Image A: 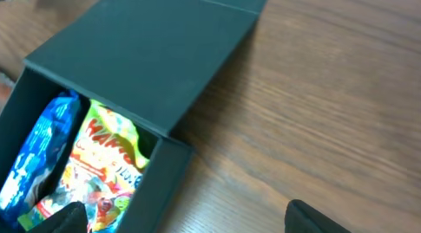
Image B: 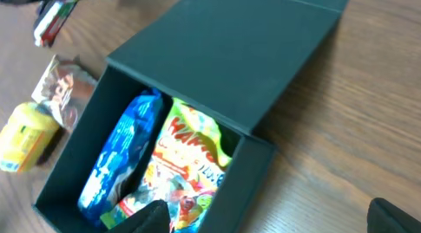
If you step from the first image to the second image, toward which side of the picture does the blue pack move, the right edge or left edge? right edge
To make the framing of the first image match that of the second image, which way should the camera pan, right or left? left
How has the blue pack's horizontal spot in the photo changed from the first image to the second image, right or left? right
